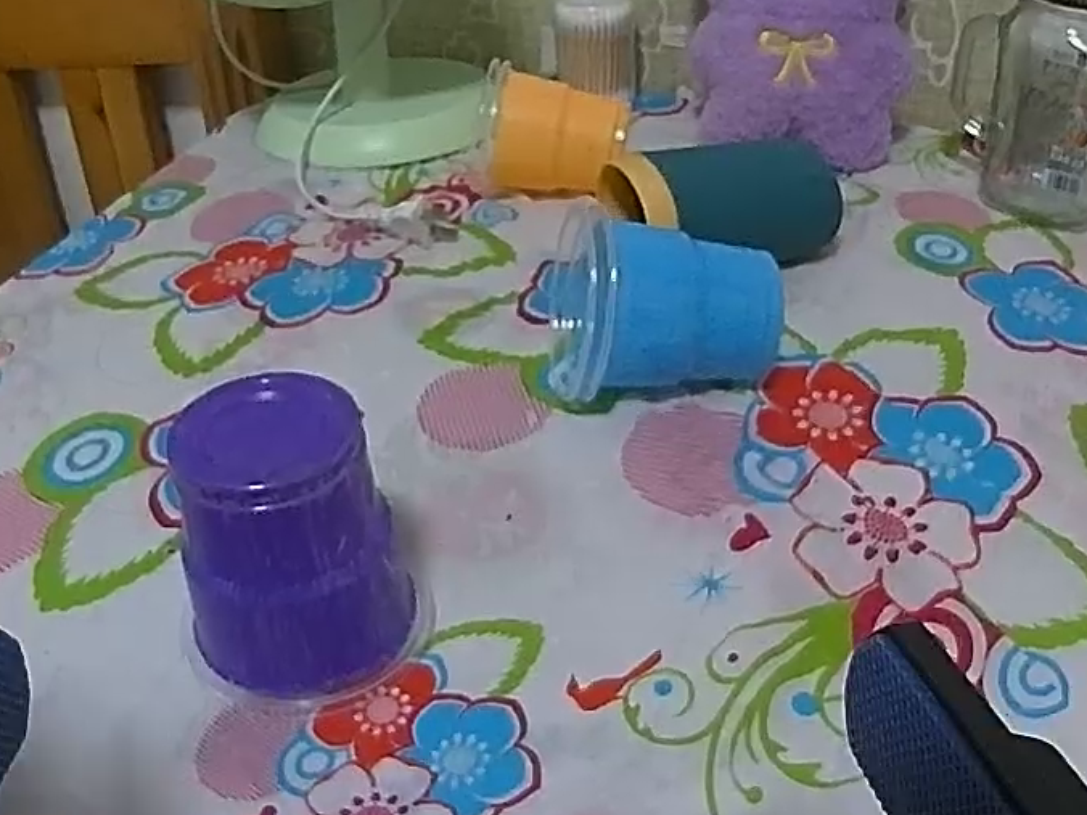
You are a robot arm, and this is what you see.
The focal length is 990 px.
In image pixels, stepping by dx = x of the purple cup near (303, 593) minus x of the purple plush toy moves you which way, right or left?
left
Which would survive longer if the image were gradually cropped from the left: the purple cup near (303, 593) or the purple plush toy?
the purple plush toy
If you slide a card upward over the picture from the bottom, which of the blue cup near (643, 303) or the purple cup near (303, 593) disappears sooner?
the purple cup
